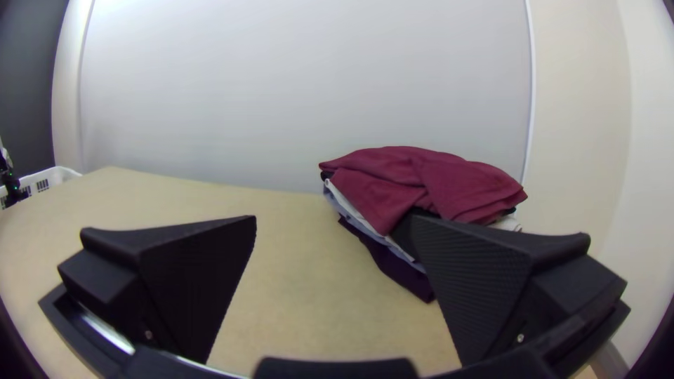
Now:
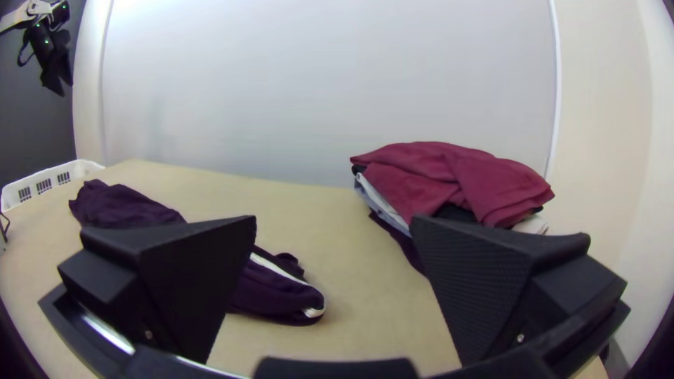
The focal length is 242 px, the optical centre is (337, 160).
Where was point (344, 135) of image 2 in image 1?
[314, 142]
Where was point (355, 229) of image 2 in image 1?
[324, 235]
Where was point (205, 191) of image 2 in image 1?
[177, 199]
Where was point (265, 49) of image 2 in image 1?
[236, 55]
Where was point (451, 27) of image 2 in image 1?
[423, 32]
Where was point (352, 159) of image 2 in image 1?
[320, 165]
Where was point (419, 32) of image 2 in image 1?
[390, 37]
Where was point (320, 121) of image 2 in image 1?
[290, 127]
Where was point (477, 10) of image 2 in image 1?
[450, 15]
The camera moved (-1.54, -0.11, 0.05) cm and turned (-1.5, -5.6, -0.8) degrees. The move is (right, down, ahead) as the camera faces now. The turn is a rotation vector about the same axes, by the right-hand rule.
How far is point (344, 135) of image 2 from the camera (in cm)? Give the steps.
Same point in image 1: (314, 142)
Lens distortion: small
With the camera's turn undone = (314, 142) rotated by (1.5, 5.6, 0.8) degrees = (338, 136)
Disparity in x = 338 − 344 = -6 px, too small to triangulate
Depth ≈ 62.0 cm
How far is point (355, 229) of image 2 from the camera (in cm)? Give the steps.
Same point in image 1: (324, 235)
Lens distortion: small
With the camera's turn undone = (324, 235) rotated by (1.5, 5.6, 0.8) degrees = (347, 228)
Disparity in x = 347 − 355 = -8 px, too small to triangulate
Depth ≈ 39.2 cm
